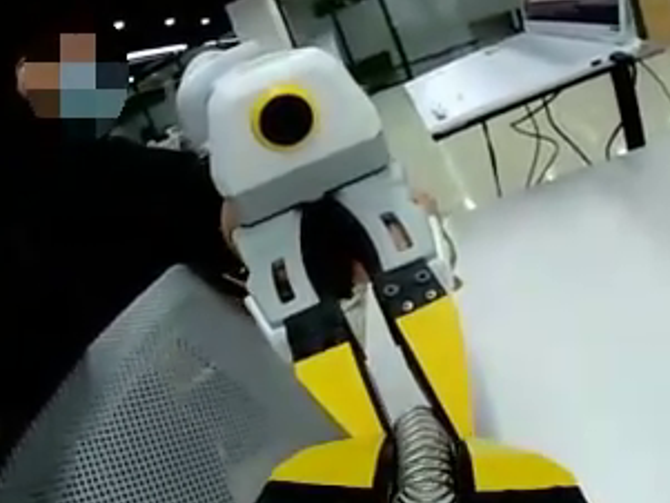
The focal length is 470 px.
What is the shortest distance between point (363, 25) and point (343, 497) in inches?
238.52

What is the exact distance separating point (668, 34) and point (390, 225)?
526.6 cm

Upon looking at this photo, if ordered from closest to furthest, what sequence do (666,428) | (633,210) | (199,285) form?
1. (666,428)
2. (199,285)
3. (633,210)

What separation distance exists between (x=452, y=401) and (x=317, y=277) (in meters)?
0.082

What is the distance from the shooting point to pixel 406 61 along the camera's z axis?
5397mm

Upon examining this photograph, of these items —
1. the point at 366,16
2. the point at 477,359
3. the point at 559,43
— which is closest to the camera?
the point at 477,359

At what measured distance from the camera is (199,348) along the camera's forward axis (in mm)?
295

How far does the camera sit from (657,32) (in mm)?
3725

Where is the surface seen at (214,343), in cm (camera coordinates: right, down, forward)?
(-8.1, 6.1, 30.4)

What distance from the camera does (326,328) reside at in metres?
0.189

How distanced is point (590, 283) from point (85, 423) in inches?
14.76

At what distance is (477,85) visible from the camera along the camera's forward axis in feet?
1.726

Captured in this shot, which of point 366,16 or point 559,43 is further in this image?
point 366,16

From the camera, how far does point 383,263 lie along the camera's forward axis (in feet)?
0.629

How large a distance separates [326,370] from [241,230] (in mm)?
75

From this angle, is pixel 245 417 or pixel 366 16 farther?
pixel 366 16

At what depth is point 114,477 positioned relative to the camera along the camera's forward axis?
8.00 inches

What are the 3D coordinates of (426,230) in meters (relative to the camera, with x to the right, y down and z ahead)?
(0.038, -0.009, 0.196)

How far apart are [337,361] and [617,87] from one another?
669mm

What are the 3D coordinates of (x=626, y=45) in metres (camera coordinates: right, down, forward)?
(0.305, -0.224, 0.400)

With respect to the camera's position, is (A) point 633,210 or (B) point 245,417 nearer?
(B) point 245,417

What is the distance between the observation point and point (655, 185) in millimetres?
425

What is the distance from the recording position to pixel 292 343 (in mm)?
189
